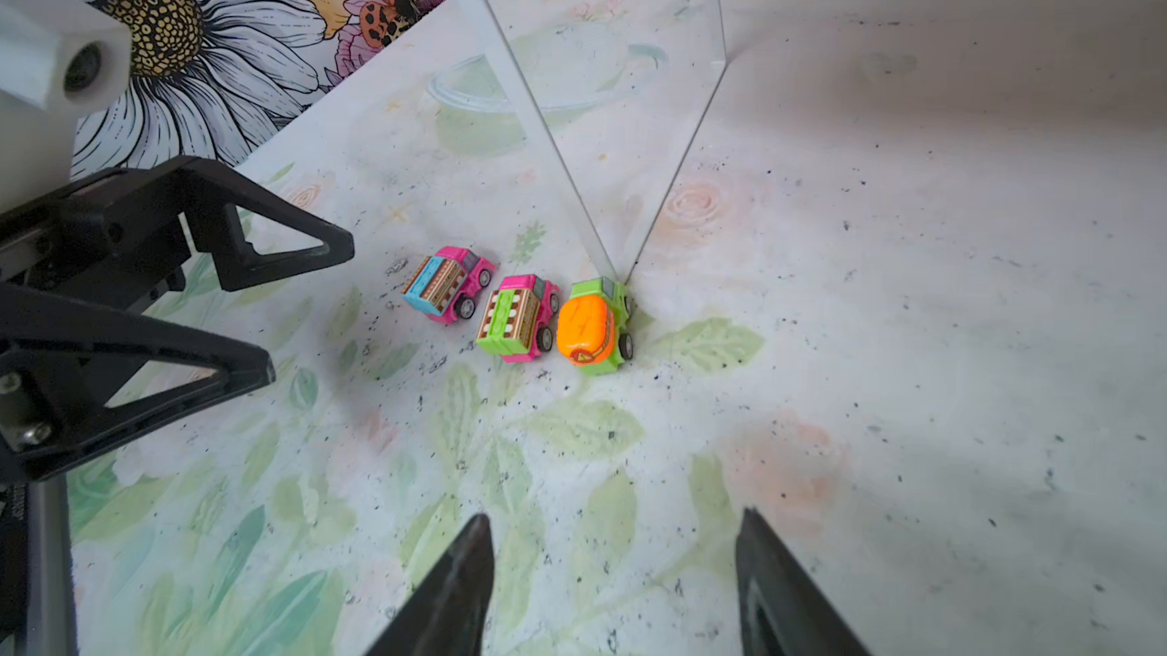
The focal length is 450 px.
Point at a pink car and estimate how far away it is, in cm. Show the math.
Location: (450, 278)
Opposite edges: (420, 267), (473, 297)
Span in pixels = sqrt((473 - 420)^2 + (297 - 267)^2) = 61 px
Physical span: about 3.5 cm
Depth = focal length * physical span / span in pixels = 450 * 3.5 / 61 = 25.8 cm
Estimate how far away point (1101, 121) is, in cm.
22.8
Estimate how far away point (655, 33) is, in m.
0.409
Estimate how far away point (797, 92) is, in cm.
30.7
